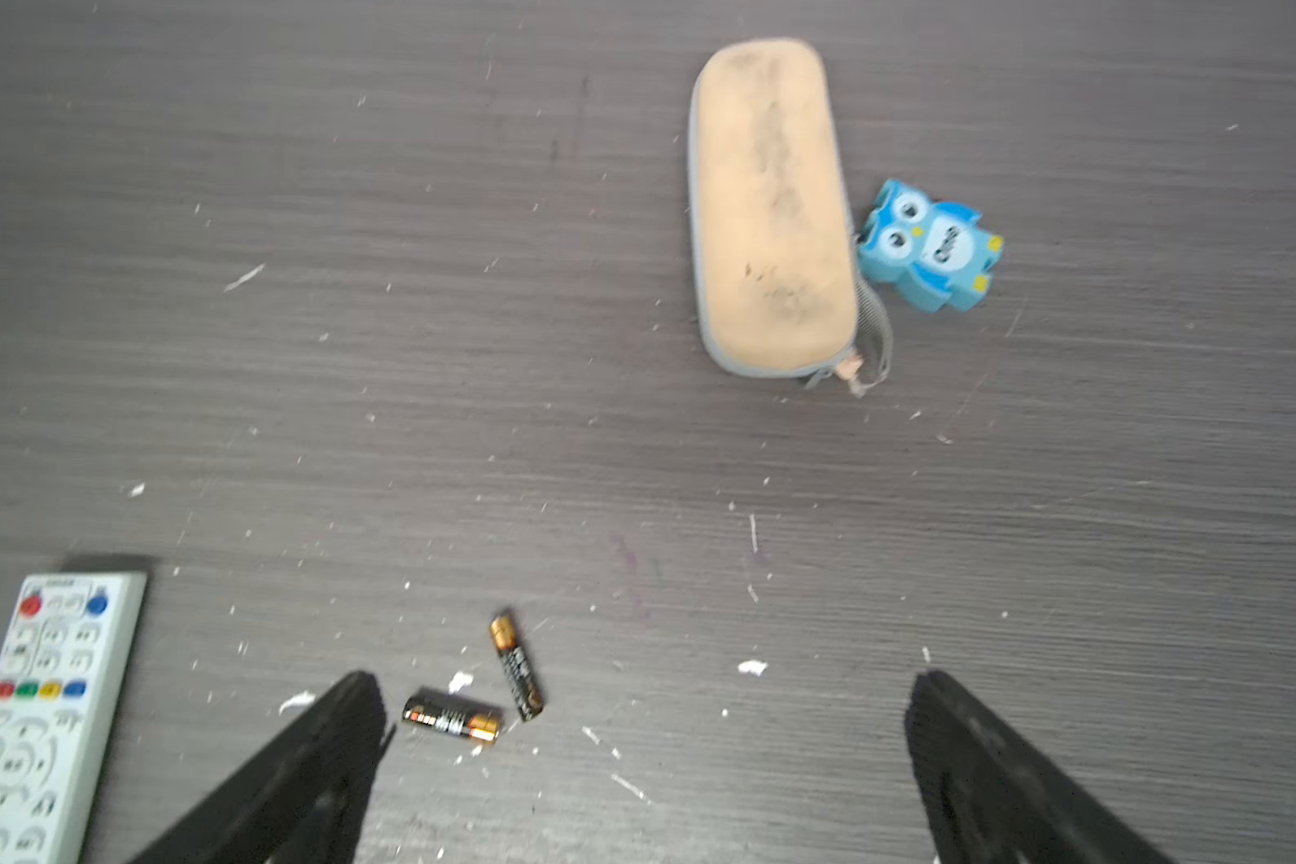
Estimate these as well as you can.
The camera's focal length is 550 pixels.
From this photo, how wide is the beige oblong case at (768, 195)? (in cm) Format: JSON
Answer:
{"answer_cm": 7.8}
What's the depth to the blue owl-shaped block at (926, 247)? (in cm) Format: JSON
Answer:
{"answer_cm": 29.3}
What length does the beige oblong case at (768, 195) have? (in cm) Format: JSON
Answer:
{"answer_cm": 17.6}
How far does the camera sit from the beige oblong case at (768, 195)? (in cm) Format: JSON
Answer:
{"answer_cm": 27.1}
